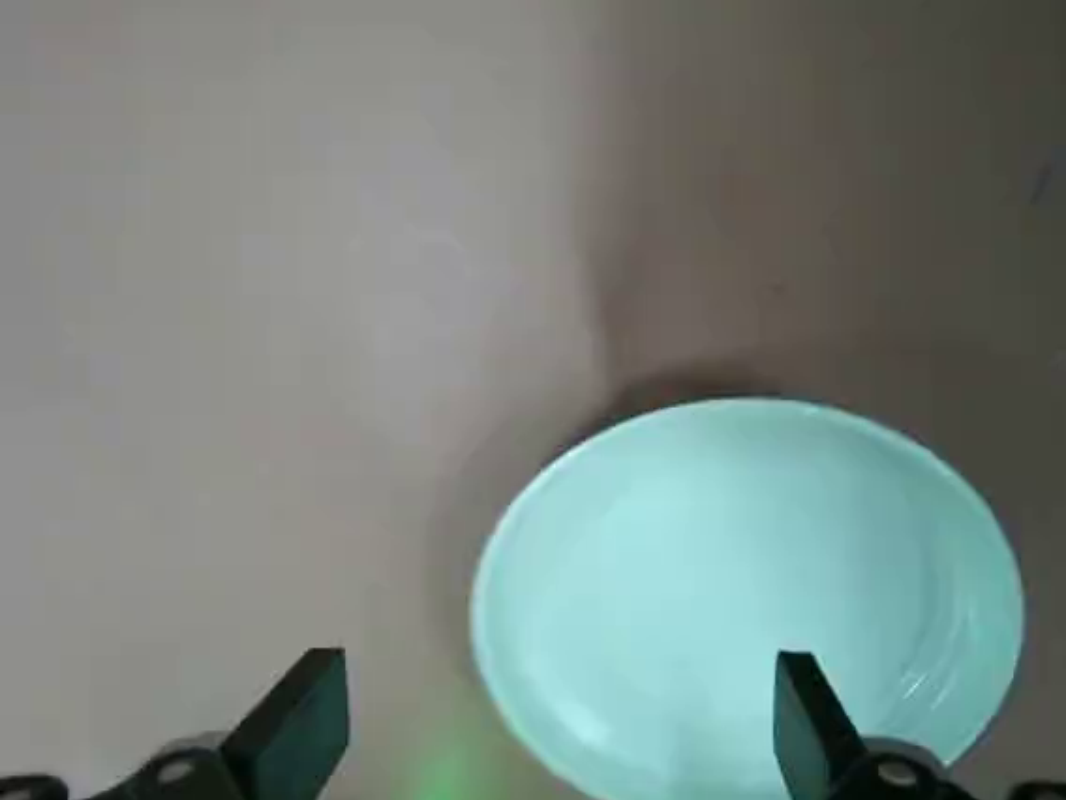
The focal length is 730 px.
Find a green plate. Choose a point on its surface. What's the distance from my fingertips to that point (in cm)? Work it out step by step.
Where the fingertips would meet: at (565, 661), depth ~ 15.6 cm
Green plate: at (751, 605), depth ~ 29.0 cm
Forward = object depth - fingertip depth = 29.0 - 15.6 = 13.4 cm
Right of the fingertips ~ 6.7 cm
Down from the fingertips ~ 2.1 cm
Distance = sqrt(forward**2 + right**2 + down**2) = sqrt(13.4**2 + 6.7**2 + 2.1**2) = 15.1 cm
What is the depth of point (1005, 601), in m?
0.260
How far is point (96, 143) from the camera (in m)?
0.240
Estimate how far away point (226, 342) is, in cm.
26.5
